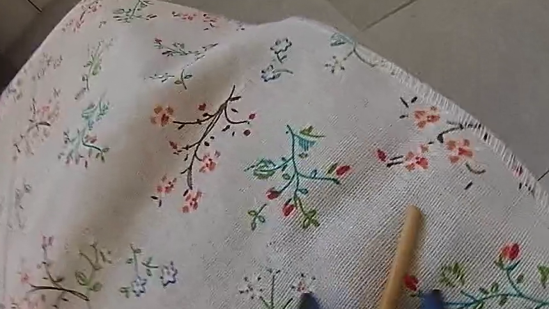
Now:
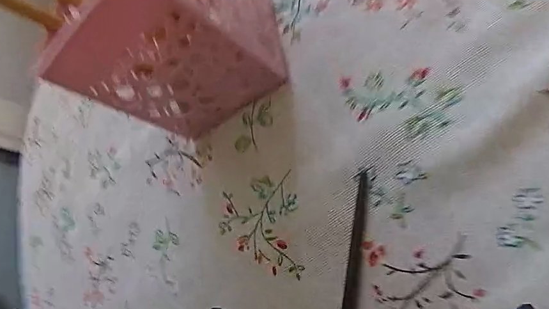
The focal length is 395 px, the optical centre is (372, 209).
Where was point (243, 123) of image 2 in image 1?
out of view
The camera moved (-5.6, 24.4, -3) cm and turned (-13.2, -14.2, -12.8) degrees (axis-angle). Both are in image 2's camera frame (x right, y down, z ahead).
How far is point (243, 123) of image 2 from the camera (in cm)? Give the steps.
In image 1: out of view, so can't triangulate
Depth ≈ 18.9 cm
